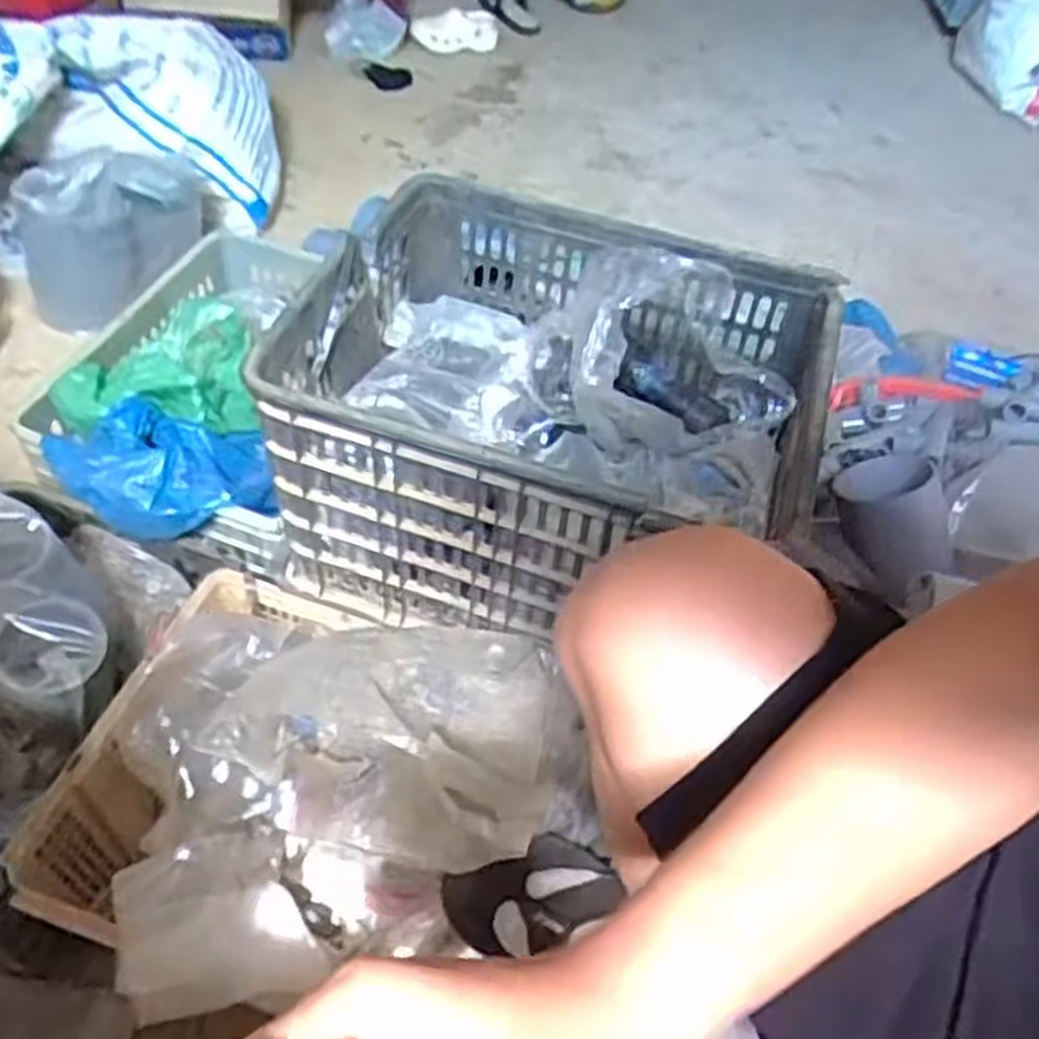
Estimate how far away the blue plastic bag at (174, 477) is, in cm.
97.8
